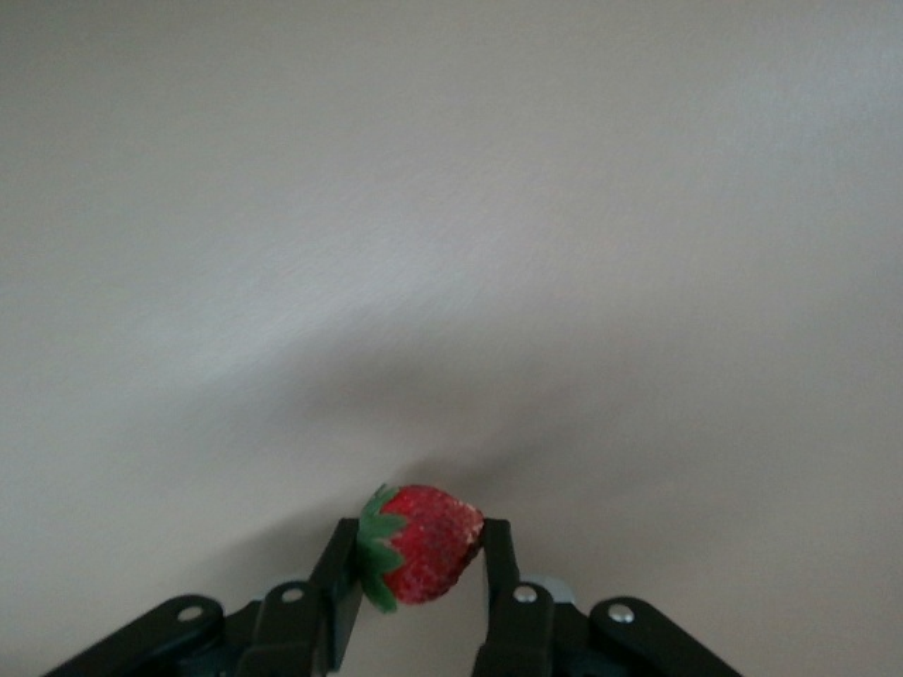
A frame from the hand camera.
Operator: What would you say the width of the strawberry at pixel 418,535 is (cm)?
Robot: 3.2 cm.
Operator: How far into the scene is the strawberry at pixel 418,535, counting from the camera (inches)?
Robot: 5.5 in.
